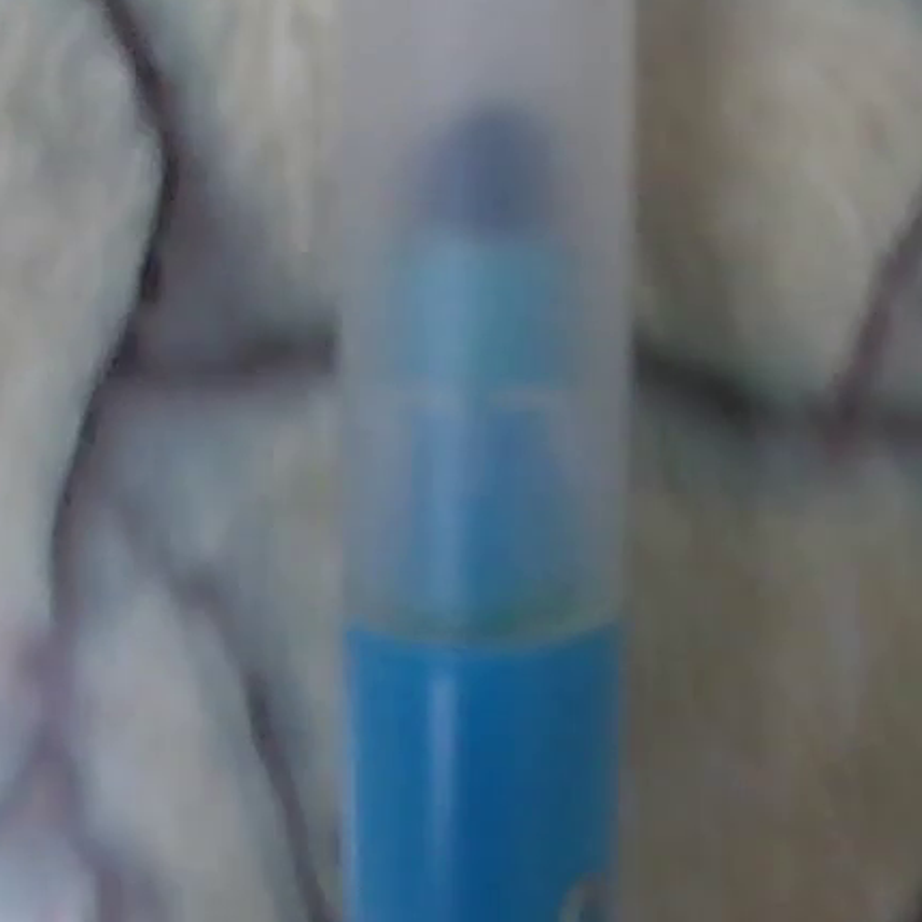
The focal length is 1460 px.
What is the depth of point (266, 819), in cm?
9.2
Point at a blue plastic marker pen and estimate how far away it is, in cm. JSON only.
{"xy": [490, 29], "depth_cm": 6.8}
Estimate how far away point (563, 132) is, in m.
0.069
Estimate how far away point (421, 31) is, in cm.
6.9
